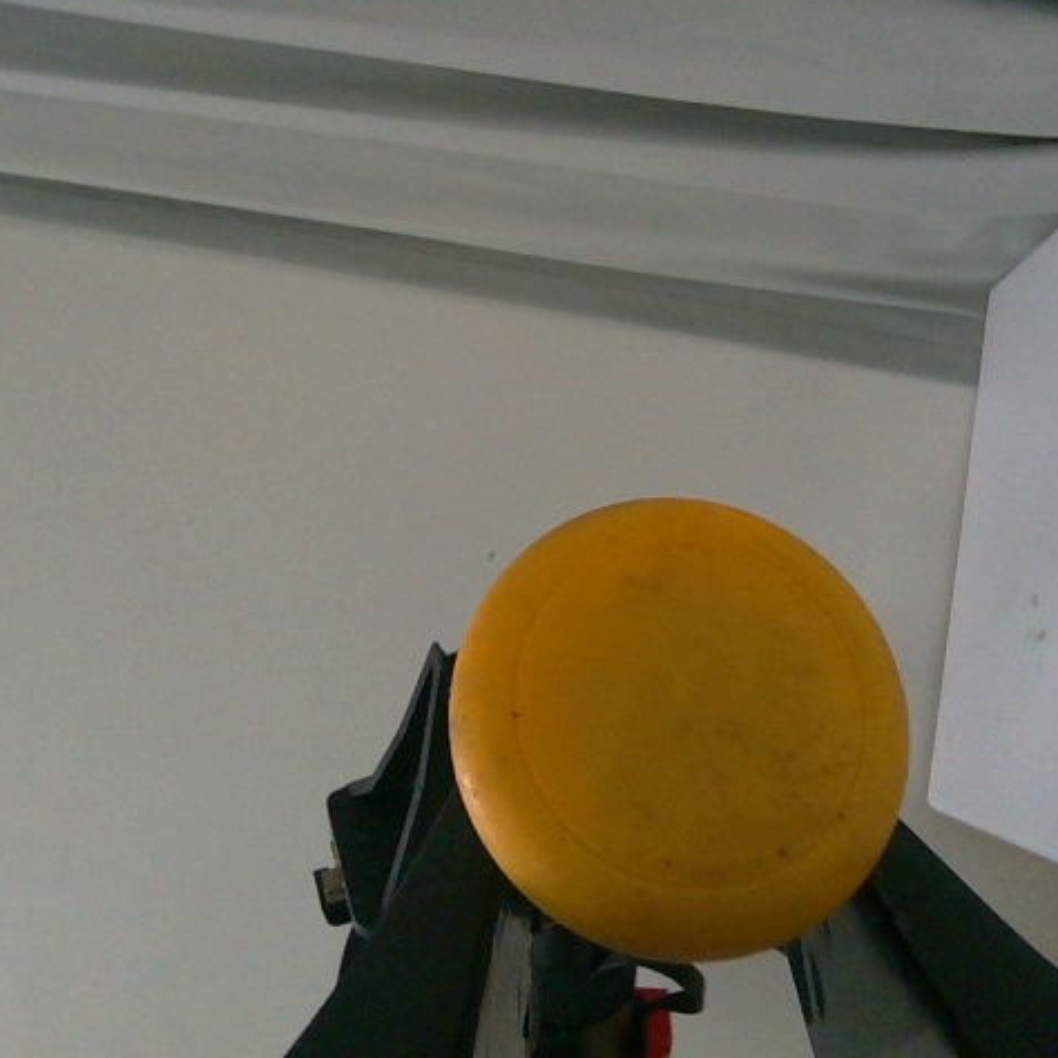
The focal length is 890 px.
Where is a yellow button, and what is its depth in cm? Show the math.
Pixel: (679, 701)
Edge pixels: (679, 501), (679, 958)
Size in the image = 958 - 501 = 457 px
True size ~ 3.6 cm
Distance from the camera = focal length * true size / size in the image = 890 * 3.6 / 457 = 7.0 cm
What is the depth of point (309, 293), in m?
0.830
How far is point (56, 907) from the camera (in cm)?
77.5
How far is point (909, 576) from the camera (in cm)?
78.8
